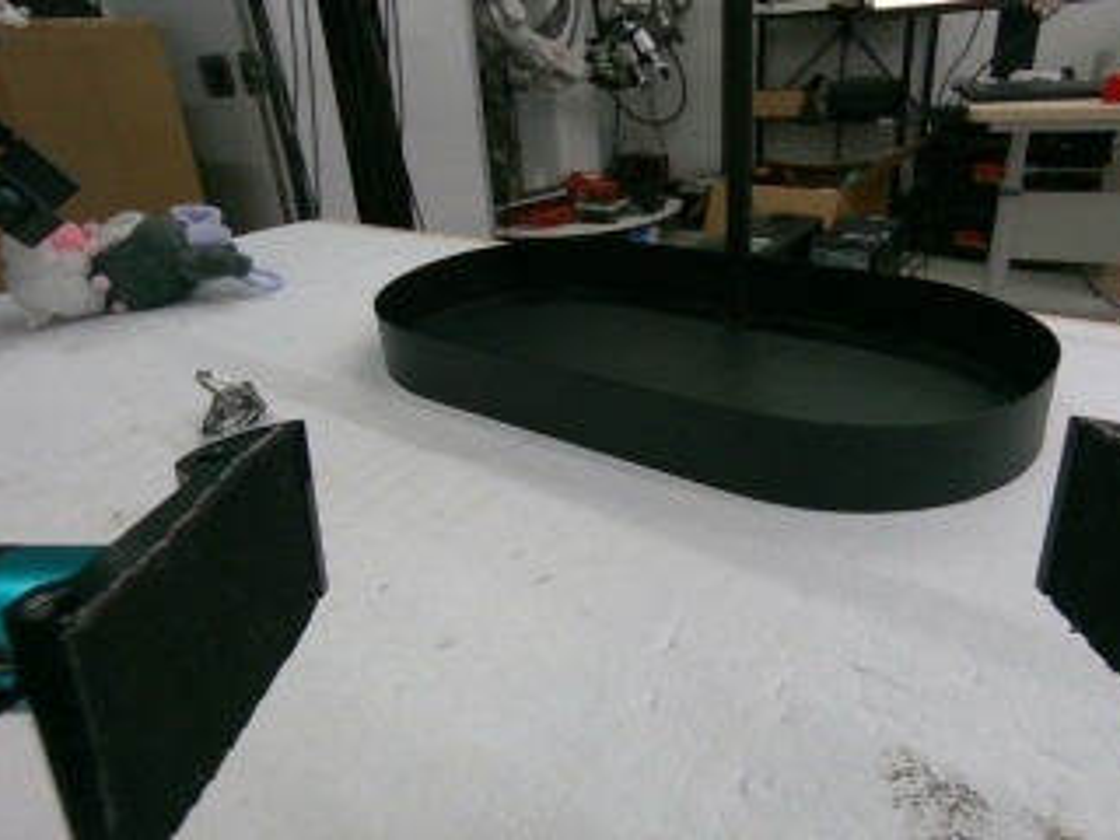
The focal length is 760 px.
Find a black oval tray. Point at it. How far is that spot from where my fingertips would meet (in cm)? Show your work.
Where the fingertips would meet: pixel (658, 477), depth ≈ 11.2 cm
Black oval tray: pixel (848, 393), depth ≈ 29.7 cm
Ahead = object depth − fingertip depth = 29.7 − 11.2 = 18.5 cm
Right of the fingertips ≈ 9.0 cm
Down from the fingertips ≈ -1.9 cm
Total distance = √(ahead² + right² + down²) = √(18.5² + 9.0² + (-1.9)²) = 20.7 cm
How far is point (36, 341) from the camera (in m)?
0.43
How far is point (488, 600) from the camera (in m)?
0.20
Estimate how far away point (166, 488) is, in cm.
26.4
